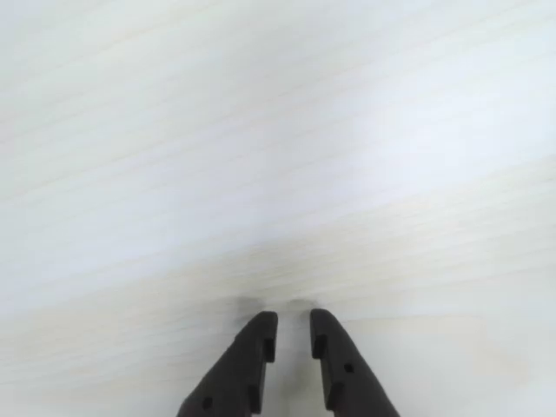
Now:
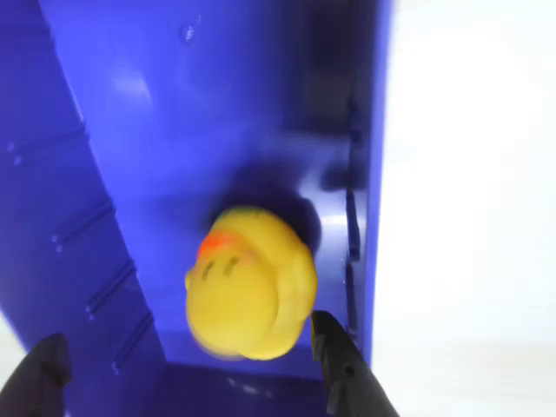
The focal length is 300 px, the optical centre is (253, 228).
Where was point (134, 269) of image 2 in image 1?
out of view
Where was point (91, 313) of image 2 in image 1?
out of view
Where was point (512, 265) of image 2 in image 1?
[92, 232]
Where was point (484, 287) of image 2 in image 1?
[78, 262]
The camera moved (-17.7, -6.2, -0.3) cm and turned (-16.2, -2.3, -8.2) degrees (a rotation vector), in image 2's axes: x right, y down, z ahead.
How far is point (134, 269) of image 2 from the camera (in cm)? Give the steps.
Match in image 1: out of view, so can't triangulate
Estimated depth ≈ 17.9 cm
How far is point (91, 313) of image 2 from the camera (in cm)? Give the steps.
Match in image 1: out of view, so can't triangulate
Estimated depth ≈ 15.3 cm
